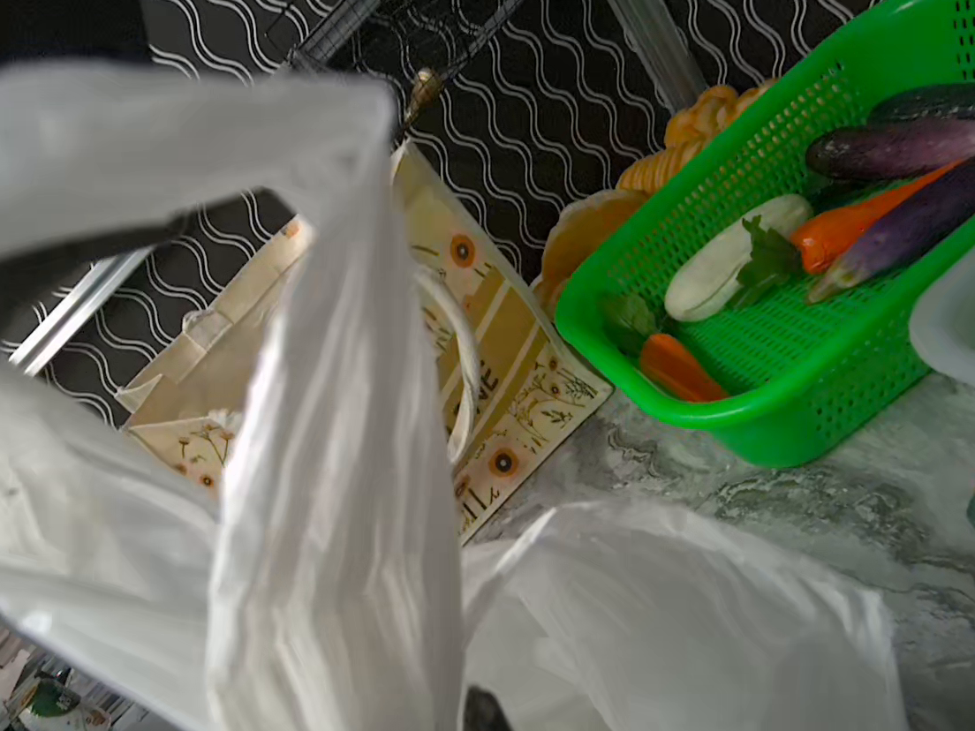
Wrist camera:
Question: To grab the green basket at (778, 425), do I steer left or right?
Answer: right

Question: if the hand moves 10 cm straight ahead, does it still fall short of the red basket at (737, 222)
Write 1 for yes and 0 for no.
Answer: red basket not found

